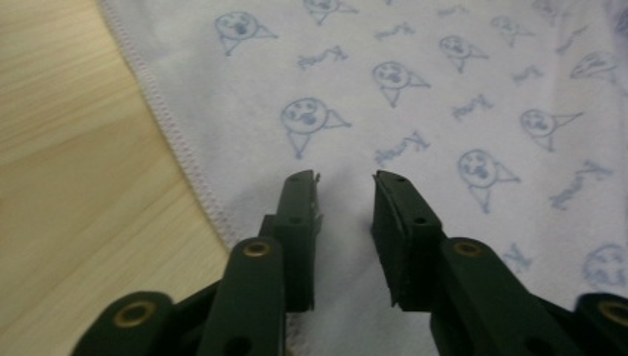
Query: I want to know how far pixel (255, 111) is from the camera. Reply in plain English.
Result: 123 mm or so.
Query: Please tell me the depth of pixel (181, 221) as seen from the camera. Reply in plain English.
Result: Maybe 109 mm.
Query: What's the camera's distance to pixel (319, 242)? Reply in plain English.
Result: Roughly 99 mm from the viewpoint.
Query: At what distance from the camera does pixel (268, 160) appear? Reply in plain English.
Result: Around 111 mm.
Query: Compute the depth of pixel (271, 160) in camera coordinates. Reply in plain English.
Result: Roughly 111 mm.
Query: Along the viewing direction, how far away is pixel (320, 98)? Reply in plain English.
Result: 138 mm, roughly.
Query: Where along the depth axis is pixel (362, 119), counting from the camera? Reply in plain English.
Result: Depth: 138 mm.
